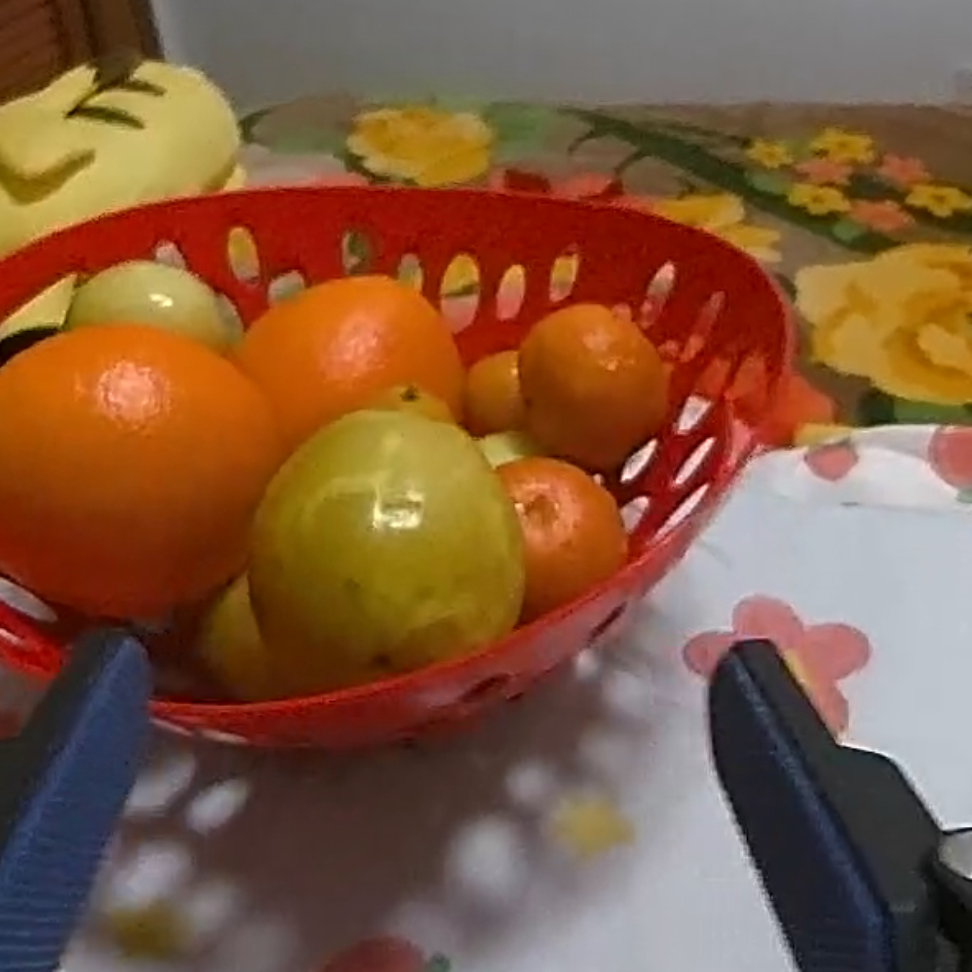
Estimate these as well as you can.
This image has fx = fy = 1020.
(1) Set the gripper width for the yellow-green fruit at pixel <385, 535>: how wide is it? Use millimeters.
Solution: about 53 mm
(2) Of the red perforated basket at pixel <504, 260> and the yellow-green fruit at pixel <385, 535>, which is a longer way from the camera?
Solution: the red perforated basket
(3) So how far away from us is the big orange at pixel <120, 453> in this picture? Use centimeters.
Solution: about 23.0 cm
